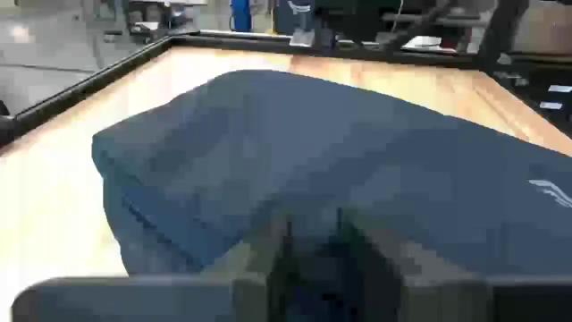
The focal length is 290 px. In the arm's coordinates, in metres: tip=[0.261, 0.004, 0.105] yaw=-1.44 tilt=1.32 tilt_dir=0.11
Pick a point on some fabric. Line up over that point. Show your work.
Fabric: pixel (273, 142)
Where the gripper would land: (314, 216)
Gap right in the picture ≈ -0.019 m
Gap up in the picture ≈ 0.049 m
Picture right, in the arm's axes = (cos(yaw), sin(yaw)) = (cos(-1.44), sin(-1.44)) = (0.130, -0.991)
Picture up, in the arm's axes = (-sin(yaw), cos(yaw)) = (0.991, 0.130)
Move = gap right * picture right + gap up * picture up = -0.019 * (0.130, -0.991) + 0.049 * (0.991, 0.130) = (0.046, 0.025) m
New position = tip + move = (0.261, 0.004) + (0.046, 0.025) = (0.307, 0.029) m
Length of the move = sqrt(0.046^2 + 0.025^2) = 0.052 m
Lined up before moving (within 0.02 m)? 0.052 >= 0.02, so no
